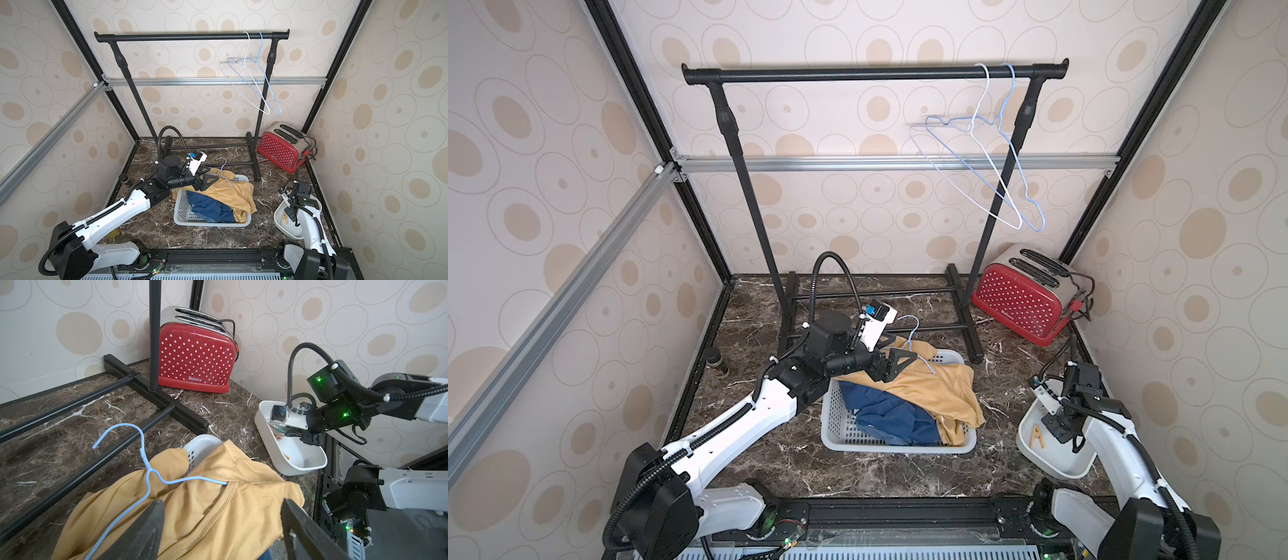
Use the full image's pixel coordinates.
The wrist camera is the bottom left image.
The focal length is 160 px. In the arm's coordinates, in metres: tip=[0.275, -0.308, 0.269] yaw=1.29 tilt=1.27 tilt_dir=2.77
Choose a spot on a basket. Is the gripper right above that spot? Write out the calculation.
Basket: at (203, 442)
Going straight down, the gripper lands at: (194, 542)
Offset right in the image ≈ 0.008 m
Offset up in the image ≈ 0.165 m
Image right, in the arm's axes = (cos(yaw), sin(yaw)) = (cos(1.29), sin(1.29)) = (0.277, 0.961)
Image up, in the arm's axes = (-sin(yaw), cos(yaw)) = (-0.961, 0.277)
Move = offset right × image right + offset up × image up = 0.008 × (0.277, 0.961) + 0.165 × (-0.961, 0.277) = (-0.156, 0.053) m
Goal = tip + move = (0.275, -0.308) + (-0.156, 0.053) = (0.119, -0.255) m
Distance to move = √((-0.156)² + 0.053²) = 0.165 m
Lined up (within 0.02 m)? 0.165 ≥ 0.02, so no
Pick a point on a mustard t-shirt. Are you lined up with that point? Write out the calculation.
Mustard t-shirt: at (217, 497)
Going straight down, the gripper lands at: (194, 542)
Offset right in the image ≈ 0.028 m
Offset up in the image ≈ 0.049 m
Image right, in the arm's axes = (cos(yaw), sin(yaw)) = (cos(1.29), sin(1.29)) = (0.277, 0.961)
Image up, in the arm's axes = (-sin(yaw), cos(yaw)) = (-0.961, 0.277)
Move = offset right × image right + offset up × image up = 0.028 × (0.277, 0.961) + 0.049 × (-0.961, 0.277) = (-0.039, 0.040) m
Goal = tip + move = (0.275, -0.308) + (-0.039, 0.040) = (0.236, -0.268) m
Distance to move = √((-0.039)² + 0.040²) = 0.056 m
Lined up (within 0.02 m)? 0.056 ≥ 0.02, so no
